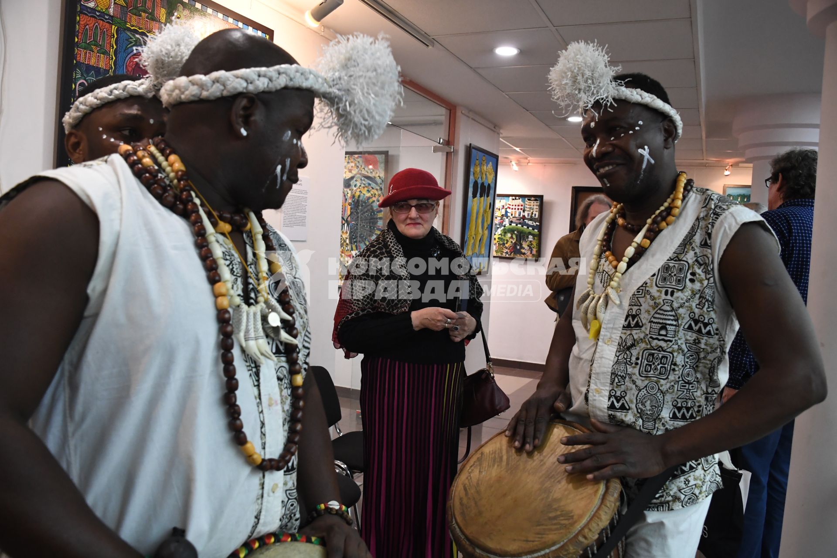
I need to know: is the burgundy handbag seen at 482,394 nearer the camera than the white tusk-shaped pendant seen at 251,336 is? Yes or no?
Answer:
No
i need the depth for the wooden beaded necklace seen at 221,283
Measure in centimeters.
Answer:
About 112.2 centimeters
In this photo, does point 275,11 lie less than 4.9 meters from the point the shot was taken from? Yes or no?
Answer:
Yes
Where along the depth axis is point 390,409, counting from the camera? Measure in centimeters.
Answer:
About 247.4 centimeters
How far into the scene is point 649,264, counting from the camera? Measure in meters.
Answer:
About 1.544 meters
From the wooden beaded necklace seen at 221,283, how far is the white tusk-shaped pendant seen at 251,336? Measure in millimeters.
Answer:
About 91 millimeters
